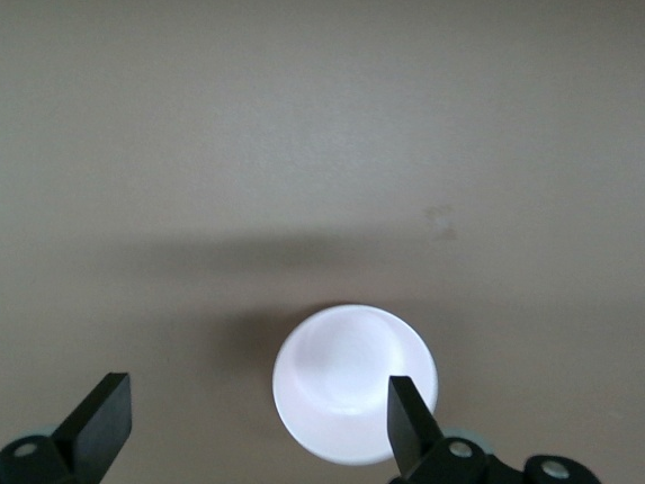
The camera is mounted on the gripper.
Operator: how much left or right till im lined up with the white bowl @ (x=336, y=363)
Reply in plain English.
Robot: Close to 0.049 m to the right.
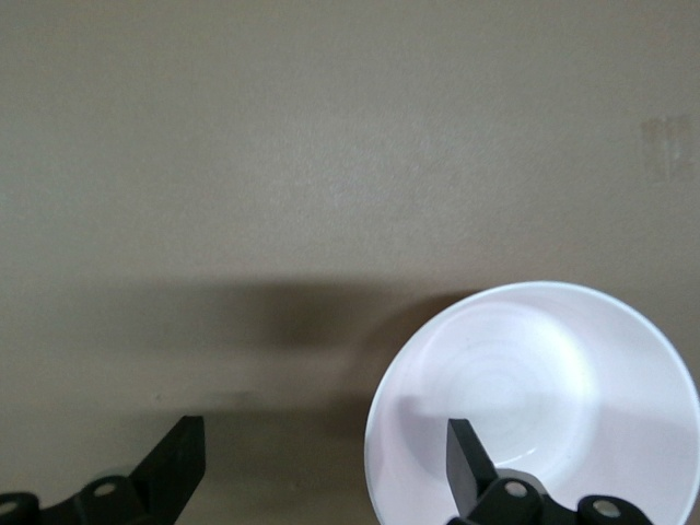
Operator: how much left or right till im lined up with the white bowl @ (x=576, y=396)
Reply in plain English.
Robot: Close to 0.110 m to the right.
